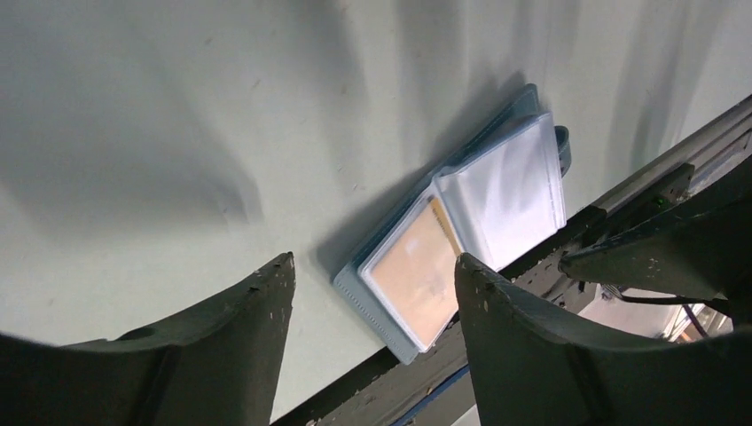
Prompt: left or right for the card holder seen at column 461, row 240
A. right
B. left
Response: A

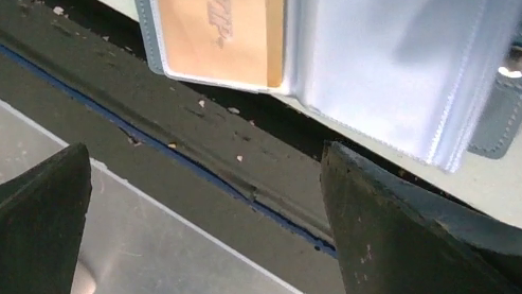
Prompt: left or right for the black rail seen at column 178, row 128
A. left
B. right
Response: A

